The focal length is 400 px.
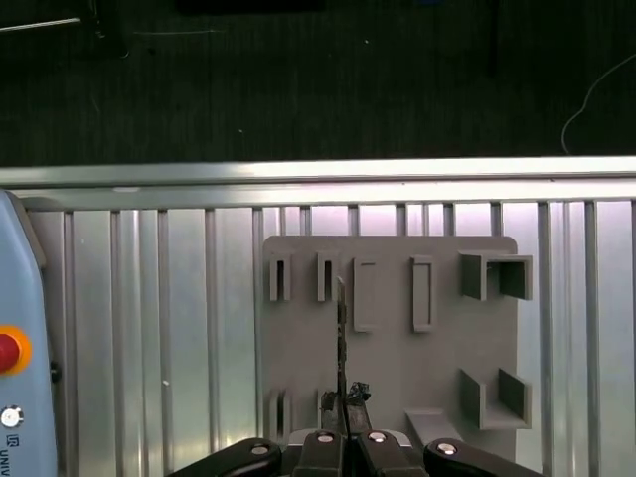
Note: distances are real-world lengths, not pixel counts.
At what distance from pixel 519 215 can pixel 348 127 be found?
85.1cm

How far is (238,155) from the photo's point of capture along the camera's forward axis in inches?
43.70

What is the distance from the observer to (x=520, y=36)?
1.14 m

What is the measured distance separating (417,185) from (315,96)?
34.42 inches

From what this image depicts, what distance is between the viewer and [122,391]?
1.067 feet

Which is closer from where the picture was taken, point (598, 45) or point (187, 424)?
point (187, 424)

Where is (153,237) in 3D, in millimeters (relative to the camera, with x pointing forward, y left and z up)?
(325, 135, 6)

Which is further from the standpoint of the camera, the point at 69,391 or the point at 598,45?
the point at 598,45

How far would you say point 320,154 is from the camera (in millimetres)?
1114

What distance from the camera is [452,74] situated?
1.13 meters

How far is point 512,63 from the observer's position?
1.14m

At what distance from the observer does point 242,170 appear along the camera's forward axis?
0.32 metres

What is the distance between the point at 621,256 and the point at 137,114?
1.15 metres

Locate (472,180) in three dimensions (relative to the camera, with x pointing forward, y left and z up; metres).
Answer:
(0.327, -0.130, 0.053)

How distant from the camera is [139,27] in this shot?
110.8 centimetres

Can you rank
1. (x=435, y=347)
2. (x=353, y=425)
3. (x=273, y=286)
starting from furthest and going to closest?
(x=435, y=347)
(x=273, y=286)
(x=353, y=425)

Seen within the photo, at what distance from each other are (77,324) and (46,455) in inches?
3.81

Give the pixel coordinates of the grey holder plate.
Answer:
(446, 349)
